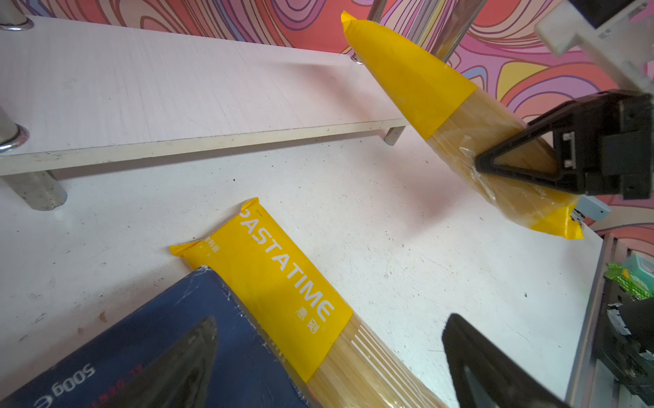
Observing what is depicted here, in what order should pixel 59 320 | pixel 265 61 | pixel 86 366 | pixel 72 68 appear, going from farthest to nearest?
pixel 265 61, pixel 72 68, pixel 59 320, pixel 86 366

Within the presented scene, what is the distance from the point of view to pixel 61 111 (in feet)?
0.60

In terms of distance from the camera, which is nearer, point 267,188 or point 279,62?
point 267,188

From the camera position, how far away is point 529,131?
0.656 feet

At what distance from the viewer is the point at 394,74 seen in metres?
0.26

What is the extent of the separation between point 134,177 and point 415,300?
12.94 inches

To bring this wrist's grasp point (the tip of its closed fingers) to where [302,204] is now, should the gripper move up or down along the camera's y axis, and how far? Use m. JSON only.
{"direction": "up", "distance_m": 0.045}

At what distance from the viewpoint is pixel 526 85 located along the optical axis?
58.7cm

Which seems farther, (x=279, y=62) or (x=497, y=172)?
(x=279, y=62)

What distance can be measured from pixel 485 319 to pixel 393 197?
182 millimetres

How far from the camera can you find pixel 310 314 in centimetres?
19.1

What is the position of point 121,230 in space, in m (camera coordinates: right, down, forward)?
(-0.188, 0.026, 0.207)

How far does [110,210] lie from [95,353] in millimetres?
155

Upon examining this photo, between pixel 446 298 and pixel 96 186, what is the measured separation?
1.283 feet

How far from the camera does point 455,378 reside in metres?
0.08

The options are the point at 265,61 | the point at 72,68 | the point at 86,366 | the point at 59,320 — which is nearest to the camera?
the point at 86,366

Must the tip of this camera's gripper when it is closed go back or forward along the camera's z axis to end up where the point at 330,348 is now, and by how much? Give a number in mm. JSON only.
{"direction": "forward", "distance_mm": 88}

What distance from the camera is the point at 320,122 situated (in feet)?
0.95

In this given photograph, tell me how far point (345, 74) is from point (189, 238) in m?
0.34

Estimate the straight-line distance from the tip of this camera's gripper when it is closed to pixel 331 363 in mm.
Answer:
106

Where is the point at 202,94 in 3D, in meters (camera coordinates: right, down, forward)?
(-0.140, -0.109, 0.251)

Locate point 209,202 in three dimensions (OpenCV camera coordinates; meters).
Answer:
(-0.132, 0.003, 0.250)

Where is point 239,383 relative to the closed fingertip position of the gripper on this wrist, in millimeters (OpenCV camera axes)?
(-46, 38, 24)

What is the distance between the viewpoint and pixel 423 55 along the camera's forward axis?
246 mm

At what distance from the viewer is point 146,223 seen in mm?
218

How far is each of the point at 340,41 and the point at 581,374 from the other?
0.77m
